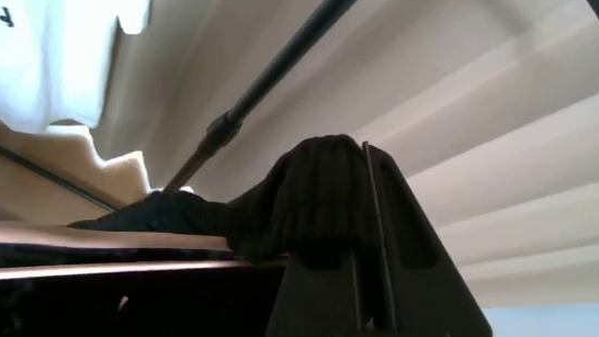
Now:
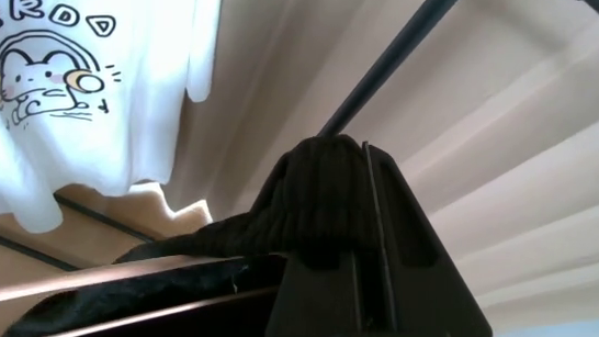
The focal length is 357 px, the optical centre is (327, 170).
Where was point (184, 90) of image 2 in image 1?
[116, 18]
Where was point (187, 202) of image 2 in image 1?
[119, 152]
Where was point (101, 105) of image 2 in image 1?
[3, 16]
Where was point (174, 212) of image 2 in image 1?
[104, 161]
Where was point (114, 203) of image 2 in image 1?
[30, 142]
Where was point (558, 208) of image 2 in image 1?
[497, 198]
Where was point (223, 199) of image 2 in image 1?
[161, 153]
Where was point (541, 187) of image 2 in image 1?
[484, 175]
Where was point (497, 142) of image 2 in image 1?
[448, 124]
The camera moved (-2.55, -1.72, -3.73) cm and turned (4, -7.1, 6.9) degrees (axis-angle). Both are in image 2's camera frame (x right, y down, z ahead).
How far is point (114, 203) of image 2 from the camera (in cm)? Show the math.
In image 1: (30, 142)
Lens distortion: small
With the camera's turn undone = (30, 142) rotated by (-4, 7.1, -6.9) degrees = (98, 199)
Disparity in x = 98 - 114 = -16 px
Pixels from centre = 98 - 327 = -229 px
Depth = (focal length · move right - pixels from centre · move ahead) / disparity = (357 · (-2.55) - (-229) · (-3.73)) / (-16) = (-910.35 - 854.17) / (-16) = -1764.52 / (-16) = 110.3 cm
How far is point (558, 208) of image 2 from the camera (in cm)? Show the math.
In image 1: (497, 198)
Lens distortion: small
With the camera's turn undone = (497, 198) rotated by (-4, 7.1, -6.9) degrees = (560, 201)
Disparity in y = 201 - 208 = -7 px, too small to triangulate
Depth ≈ 70.1 cm
